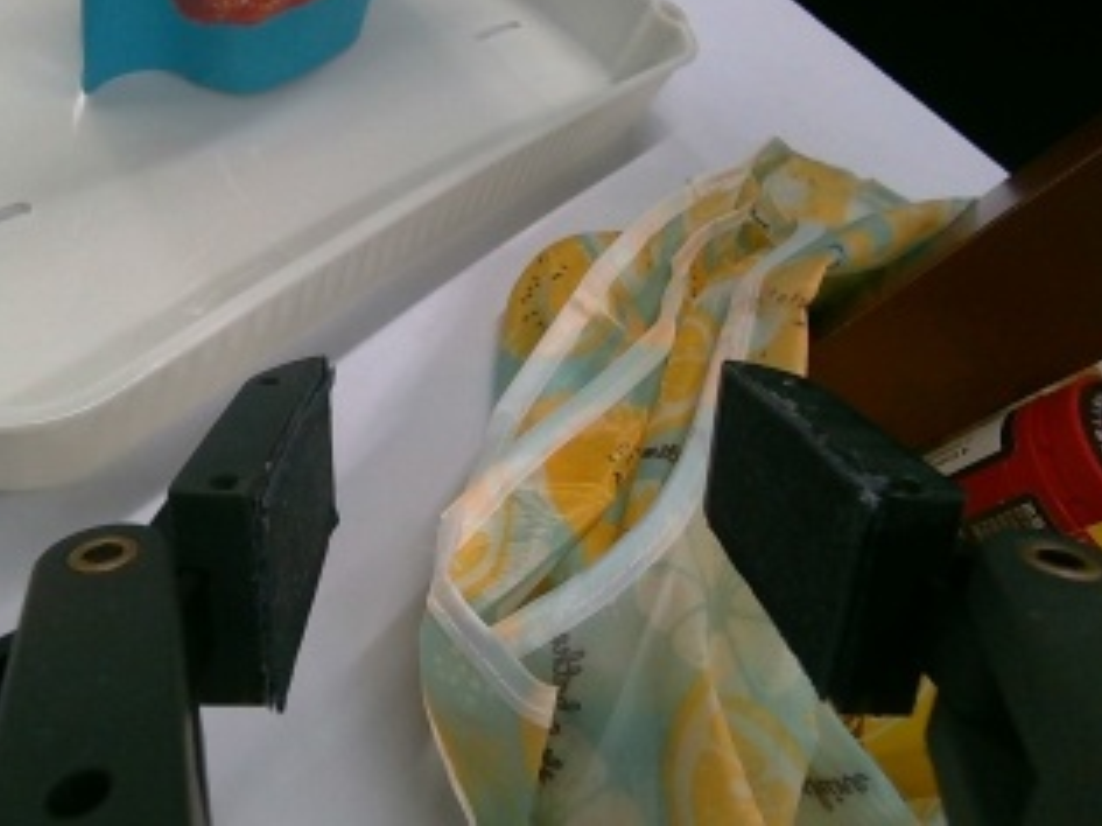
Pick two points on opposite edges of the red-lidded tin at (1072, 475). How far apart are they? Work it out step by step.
True size ≈ 3.6 cm
Endpoints: (1037, 401), (1094, 521)
Apparent size = sqrt((1094 - 1037)^2 + (521 - 401)^2) = 133 px
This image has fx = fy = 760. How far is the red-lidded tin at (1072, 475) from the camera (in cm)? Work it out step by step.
Depth = focal length * true size / apparent size = 760 * 3.6 / 133 = 20.6 cm
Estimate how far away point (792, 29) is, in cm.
46.1
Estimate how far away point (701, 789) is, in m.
0.119
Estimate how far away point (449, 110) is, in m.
0.281
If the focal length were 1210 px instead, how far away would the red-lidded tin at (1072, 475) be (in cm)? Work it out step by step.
Depth = focal length * true size / apparent size = 1210 * 3.6 / 133 = 32.8 cm
